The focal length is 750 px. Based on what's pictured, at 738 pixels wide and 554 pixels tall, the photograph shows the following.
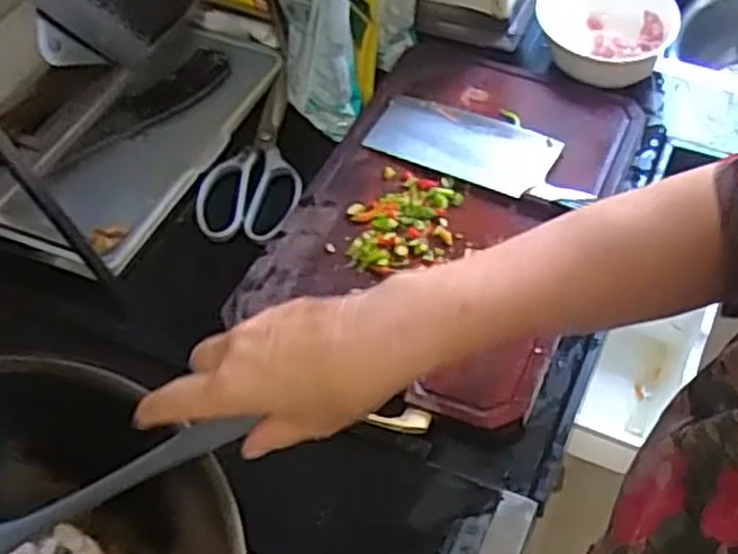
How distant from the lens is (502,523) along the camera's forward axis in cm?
56.2

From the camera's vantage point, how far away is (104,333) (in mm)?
704

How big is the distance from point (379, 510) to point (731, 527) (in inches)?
18.56

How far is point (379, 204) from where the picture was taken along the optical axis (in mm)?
711

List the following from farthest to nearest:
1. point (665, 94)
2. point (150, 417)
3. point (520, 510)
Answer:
1. point (665, 94)
2. point (520, 510)
3. point (150, 417)

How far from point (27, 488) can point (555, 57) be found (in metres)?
0.59

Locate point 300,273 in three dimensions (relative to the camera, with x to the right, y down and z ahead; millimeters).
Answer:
(-53, -2, 678)

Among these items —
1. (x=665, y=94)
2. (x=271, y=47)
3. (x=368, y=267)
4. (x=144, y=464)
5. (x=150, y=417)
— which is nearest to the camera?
(x=150, y=417)

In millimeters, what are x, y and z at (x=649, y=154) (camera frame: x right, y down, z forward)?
(287, -128, 739)

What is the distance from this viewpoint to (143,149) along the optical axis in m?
0.83

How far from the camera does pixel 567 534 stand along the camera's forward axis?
1.21 metres

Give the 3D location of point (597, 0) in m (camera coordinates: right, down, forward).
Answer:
(0.254, -0.308, 0.819)

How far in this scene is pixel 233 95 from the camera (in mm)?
866

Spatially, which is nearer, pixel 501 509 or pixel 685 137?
pixel 501 509

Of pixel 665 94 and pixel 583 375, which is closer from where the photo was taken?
pixel 583 375

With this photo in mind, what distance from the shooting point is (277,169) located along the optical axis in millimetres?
780

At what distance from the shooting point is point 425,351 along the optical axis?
0.37 meters

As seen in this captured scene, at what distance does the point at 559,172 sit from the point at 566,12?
0.781 feet

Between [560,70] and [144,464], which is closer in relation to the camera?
[144,464]

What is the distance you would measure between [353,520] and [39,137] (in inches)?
17.35

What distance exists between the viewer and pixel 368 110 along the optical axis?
31.31 inches

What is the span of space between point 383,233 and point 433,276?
1.019ft

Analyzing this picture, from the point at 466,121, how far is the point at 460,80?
0.197 feet
